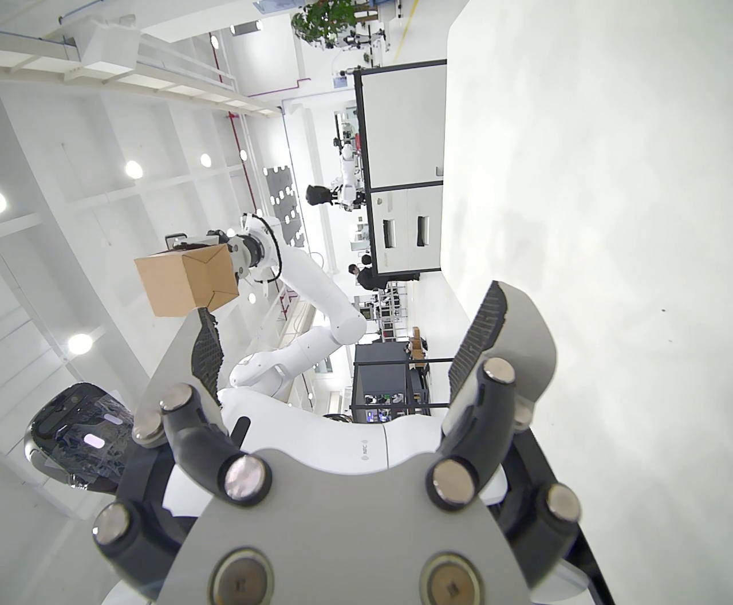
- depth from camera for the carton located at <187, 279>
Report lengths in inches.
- 12.7 inches.
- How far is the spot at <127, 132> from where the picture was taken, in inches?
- 145.6 inches.
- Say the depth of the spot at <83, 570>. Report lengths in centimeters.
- 276.8 centimeters.
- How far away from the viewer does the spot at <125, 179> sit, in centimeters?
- 364.3 centimeters.
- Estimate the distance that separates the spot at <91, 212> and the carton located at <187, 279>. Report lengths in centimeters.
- 413.4 centimeters.
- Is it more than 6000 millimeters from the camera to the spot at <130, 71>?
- No.
